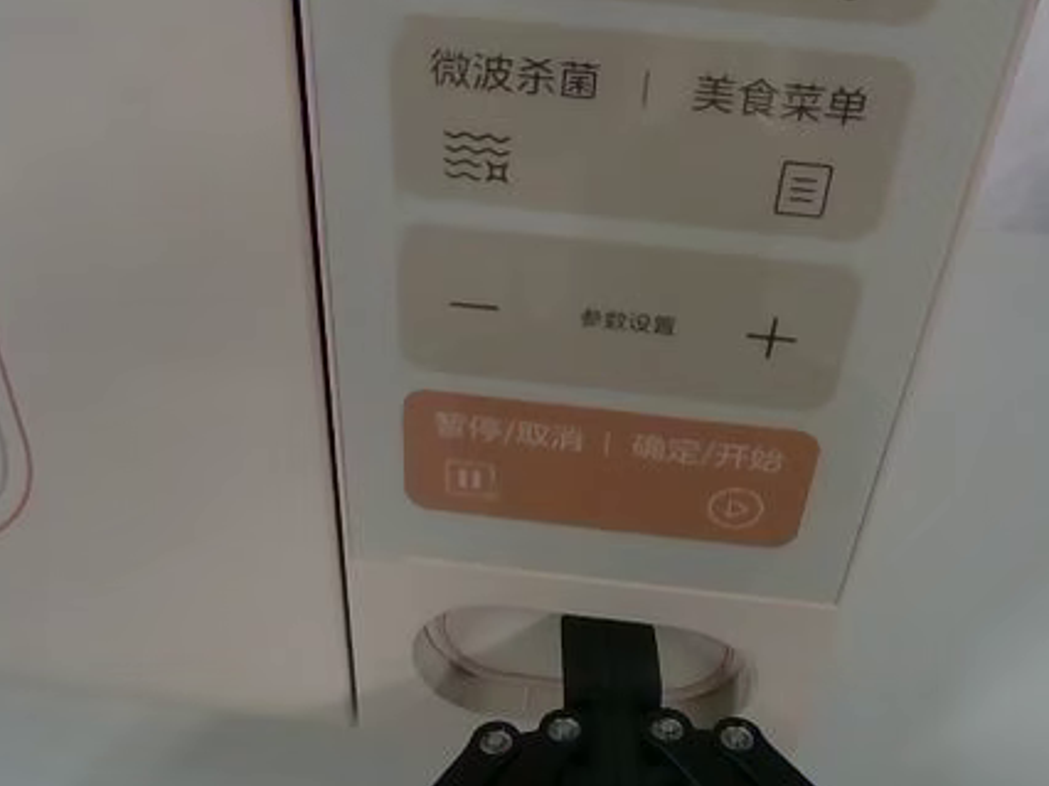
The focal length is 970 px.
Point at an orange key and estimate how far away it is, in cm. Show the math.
Location: (611, 466)
Edges: (405, 448), (809, 491)
Apparent size = √((809 − 405)² + (491 − 448)²) = 406 px
Physical size ≈ 5.8 cm
Depth = focal length × physical size ÷ apparent size = 970 × 5.8 ÷ 406 = 13.9 cm
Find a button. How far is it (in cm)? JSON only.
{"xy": [700, 671], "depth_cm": 17.0}
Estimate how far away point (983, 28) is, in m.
0.101
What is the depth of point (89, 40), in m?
0.113
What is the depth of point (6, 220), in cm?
12.9
